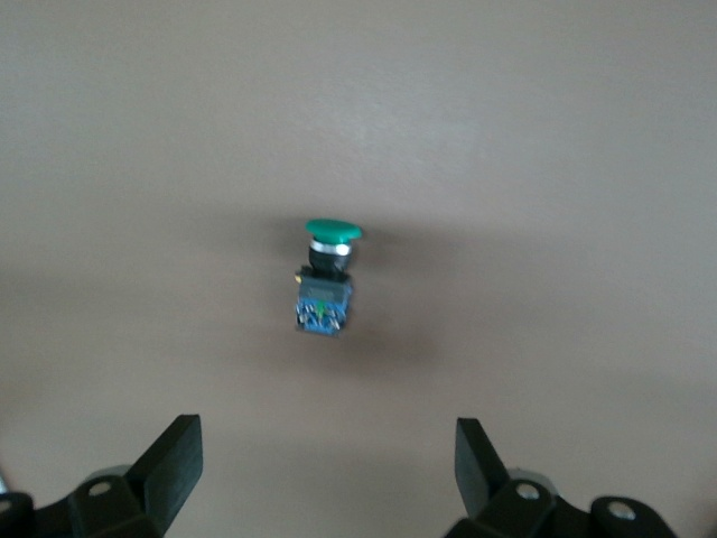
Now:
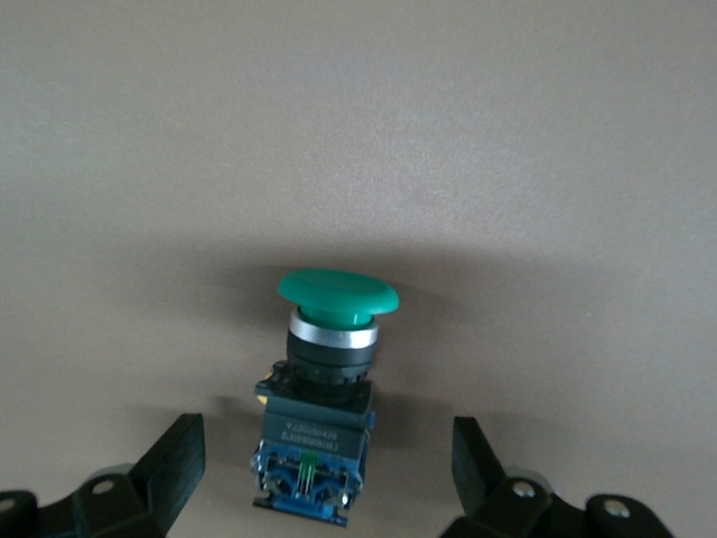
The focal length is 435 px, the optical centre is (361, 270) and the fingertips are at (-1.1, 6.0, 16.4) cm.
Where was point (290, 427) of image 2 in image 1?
[311, 290]
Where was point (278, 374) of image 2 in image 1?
[304, 269]
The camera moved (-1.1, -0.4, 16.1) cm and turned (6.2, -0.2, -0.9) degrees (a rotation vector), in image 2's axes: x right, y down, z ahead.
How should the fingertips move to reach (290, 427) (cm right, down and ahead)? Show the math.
Same point in image 1: (311, 290)
Lens distortion: small
Corrected for the turn = (311, 290) rotated by (-6.2, 0.2, 0.9) degrees = (311, 337)
Disparity in y = 337 - 427 = -90 px
Pixels from centre = 337 - 270 = 67 px
Depth = (focal length * move down - pixels from centre * move ahead) / disparity = (435 * (-0.4) - 67 * 16.1) / (-90) = (-174 - 1078.7) / (-90) = -1252.7 / (-90) = 13.9 cm
Right of the camera = (x - centre x) * depth / focal length = (290 - 361) * 13.9 / 435 = -2.3 cm
Down from the camera = (y - centre y) * depth / focal length = (427 - 270) * 13.9 / 435 = 5.0 cm
From the fingertips = (right, down, depth) - fingertips = (-2.3, 5.0, 13.9) - (-1.1, 6.0, 16.4) = (-1.2, -1.0, -2.5) cm
Between the fingers? maybe
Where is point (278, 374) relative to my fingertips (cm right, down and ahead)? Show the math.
Same point in image 1: (304, 269)
Lens distortion: small
Corrected for the turn = (304, 269) rotated by (-6.2, 0.2, 0.9) degrees = (305, 315)
Disparity in y = 315 - 374 = -59 px
Pixels from centre = 315 - 270 = 45 px
Depth = (focal length * move down - pixels from centre * move ahead) / disparity = (435 * (-0.4) - 45 * 16.1) / (-59) = (-174 - 724.5) / (-59) = -898.5 / (-59) = 15.2 cm
Right of the camera = (x - centre x) * depth / focal length = (278 - 361) * 15.2 / 435 = -2.9 cm
Down from the camera = (y - centre y) * depth / focal length = (374 - 270) * 15.2 / 435 = 3.6 cm
From the fingertips = (right, down, depth) - fingertips = (-2.9, 3.6, 15.2) - (-1.1, 6.0, 16.4) = (-1.8, -2.4, -1.2) cm
Between the fingers? no
